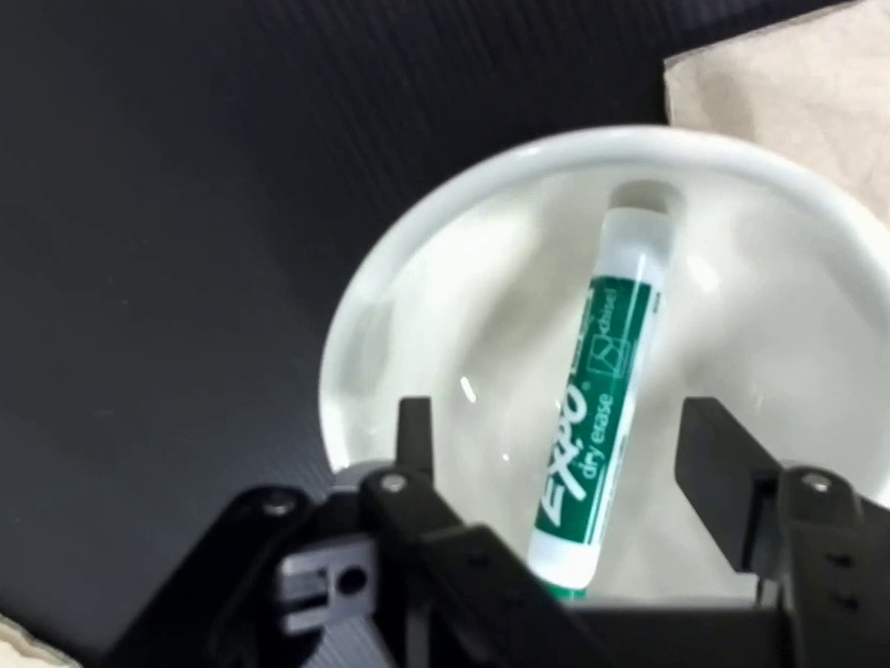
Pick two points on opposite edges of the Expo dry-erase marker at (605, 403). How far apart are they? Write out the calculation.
Physical size ≈ 1.6 cm
Edges: (565, 394), (633, 410)
Apparent size = √((633 − 565)² + (410 − 394)²) = 70 px
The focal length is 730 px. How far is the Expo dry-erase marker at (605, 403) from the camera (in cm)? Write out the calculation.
Depth = focal length × physical size / apparent size = 730 × 1.6 / 70 = 16.7 cm
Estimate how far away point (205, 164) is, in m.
0.20
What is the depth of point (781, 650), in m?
0.09
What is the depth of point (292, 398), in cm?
23.4
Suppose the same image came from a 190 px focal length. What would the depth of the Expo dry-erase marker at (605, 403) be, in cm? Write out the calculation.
Depth = focal length × physical size / apparent size = 190 × 1.6 / 70 = 4.3 cm
